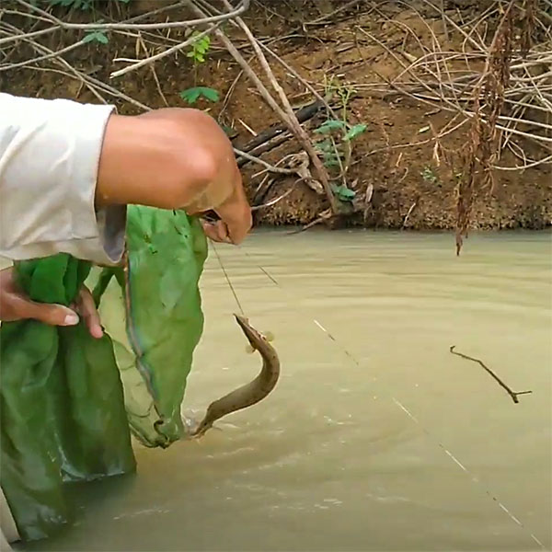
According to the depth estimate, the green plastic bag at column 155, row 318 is 2.00 metres from the camera.
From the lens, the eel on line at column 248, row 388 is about 2.13 metres away.
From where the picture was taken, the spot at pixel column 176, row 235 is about 2.00 metres away.
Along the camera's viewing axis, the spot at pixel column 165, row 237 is 1.99 metres out.
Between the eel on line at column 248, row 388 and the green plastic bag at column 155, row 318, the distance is 0.22 metres.
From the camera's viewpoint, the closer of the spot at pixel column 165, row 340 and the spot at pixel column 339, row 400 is the spot at pixel column 165, row 340.
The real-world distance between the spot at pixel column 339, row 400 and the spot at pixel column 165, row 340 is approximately 0.53 metres.
